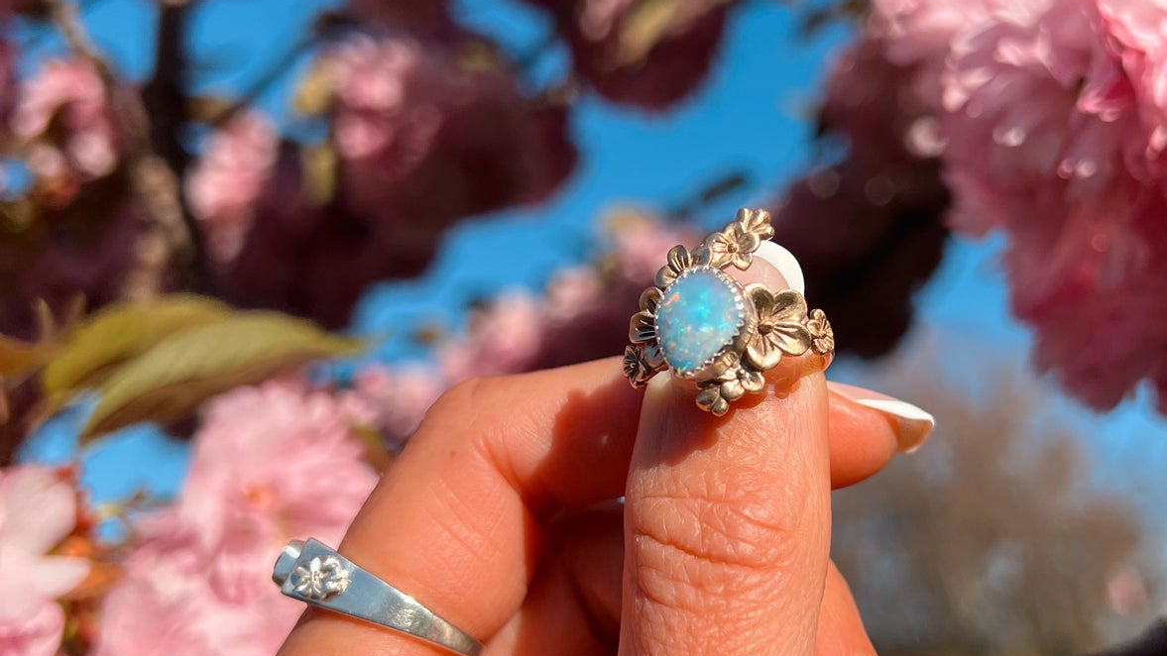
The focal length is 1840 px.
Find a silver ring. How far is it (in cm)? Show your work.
Pixel: (362, 597)
Edges: (278, 558), (480, 652)
Apparent size = √((480 - 278)² + (652 - 558)²) = 223 px
True size ≈ 1.9 cm
Distance from the camera = focal length × true size / apparent size = 1840 × 1.9 / 223 = 15.7 cm
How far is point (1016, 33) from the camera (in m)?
0.161
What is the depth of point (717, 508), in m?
0.137
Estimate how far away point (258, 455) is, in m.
0.198
